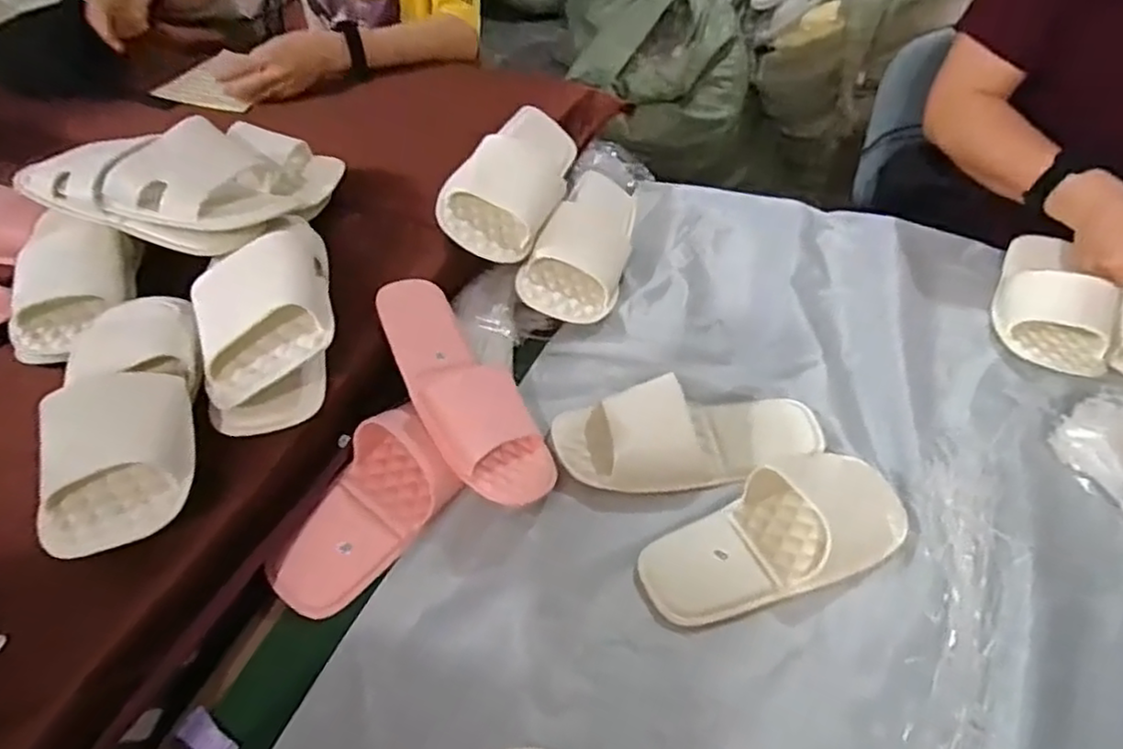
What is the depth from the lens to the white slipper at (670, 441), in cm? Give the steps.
Edge pixels: (554, 453), (811, 410)
Actual size parallel to the image plane ~ 23.1 cm
Size in pixels = sqrt((811 - 554)**2 + (453 - 410)**2) = 261 px
Focal length ~ 680 px
Depth = focal length * actual size / size in pixels = 680 * 23.1 / 261 = 60.2 cm
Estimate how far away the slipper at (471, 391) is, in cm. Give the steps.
Edge pixels: (398, 280), (526, 506)
Actual size parallel to the image plane ~ 23.0 cm
Size in pixels = sqrt((526 - 398)**2 + (506 - 280)**2) = 260 px
Depth = focal length * actual size / size in pixels = 680 * 23.0 / 260 = 60.2 cm
